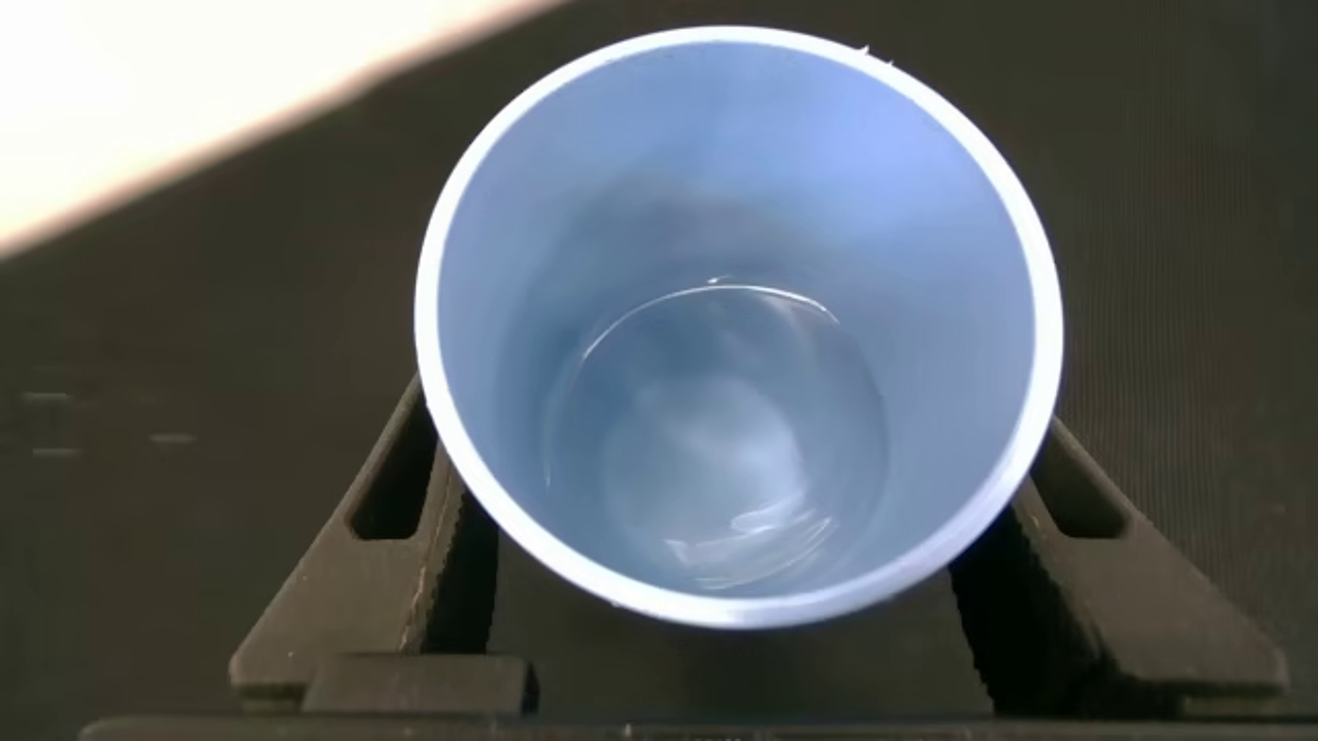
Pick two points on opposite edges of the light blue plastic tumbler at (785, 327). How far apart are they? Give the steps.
True size ≈ 7.2 cm
Opposite edges: (417, 327), (1061, 327)
Apparent size = 1061 − 417 = 644 px
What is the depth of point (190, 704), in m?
0.18
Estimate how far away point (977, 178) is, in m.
0.08
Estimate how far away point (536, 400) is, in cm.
11.8
